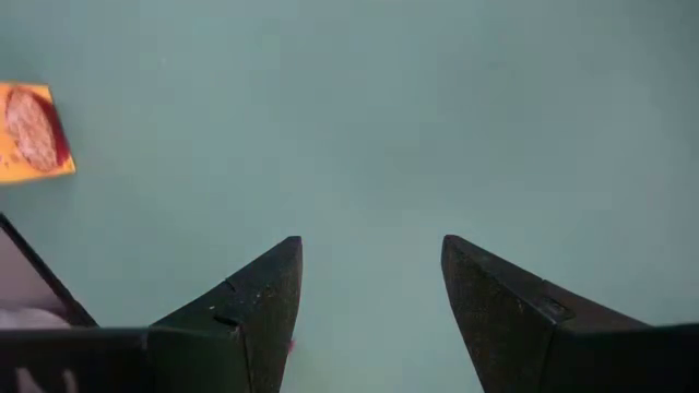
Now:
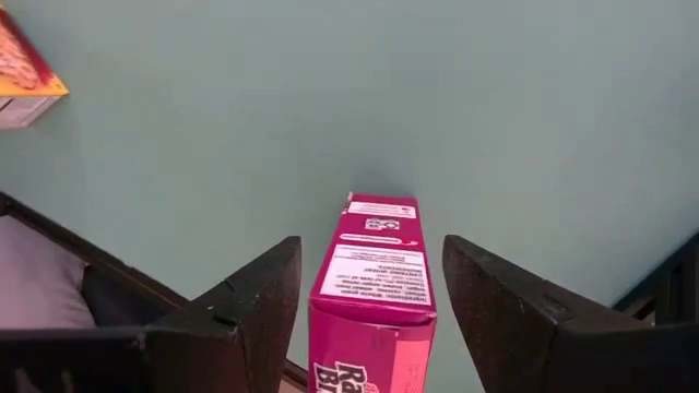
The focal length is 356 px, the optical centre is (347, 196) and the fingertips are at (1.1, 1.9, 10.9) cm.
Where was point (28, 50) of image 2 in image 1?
[58, 137]
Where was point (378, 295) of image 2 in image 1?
out of view
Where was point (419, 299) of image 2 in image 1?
out of view
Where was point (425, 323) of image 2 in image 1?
out of view
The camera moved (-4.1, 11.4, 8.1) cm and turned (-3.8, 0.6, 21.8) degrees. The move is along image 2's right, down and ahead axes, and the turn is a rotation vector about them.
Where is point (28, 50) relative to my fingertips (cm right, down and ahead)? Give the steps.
In image 1: (58, 137)
Lens distortion: small
Corrected for the turn = (58, 137) rotated by (3.8, -0.6, -21.8) degrees = (45, 227)
Parallax in y = 227 - 50 = 177 px
Pixels from centre = 227 - 196 = 31 px
Depth = (focal length × move down - pixels from centre × move ahead) / parallax = (356 × 11.4 - 31 × 8.1) / 177 = (4058.4 - 251.1) / 177 = 3807.3 / 177 = 21.5 cm
Right of the camera ≈ -19.5 cm
Down from the camera ≈ -8.9 cm
Offset = (right, down, depth) - fingertips = (-19.5, -8.9, 21.5) - (1.1, 1.9, 10.9) = (-20.6, -10.8, 10.6) cm
Is that point where the fingertips would close? no
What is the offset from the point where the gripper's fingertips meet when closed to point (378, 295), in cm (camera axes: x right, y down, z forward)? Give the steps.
In image 1: out of view, so can't triangulate
Depth by eye ≈ 12.0 cm
Right of the camera = (x - centre x) × depth / focal length = (378 - 347) × 12.0 / 356 = 1.0 cm
Down from the camera = (y - centre y) × depth / focal length = (295 - 196) × 12.0 / 356 = 3.3 cm
Offset = (right, down, depth) - fingertips = (1.0, 3.3, 12.0) - (1.1, 1.9, 10.9) = (-0.1, 1.4, 1.1) cm
Is that point where the fingertips would close? maybe
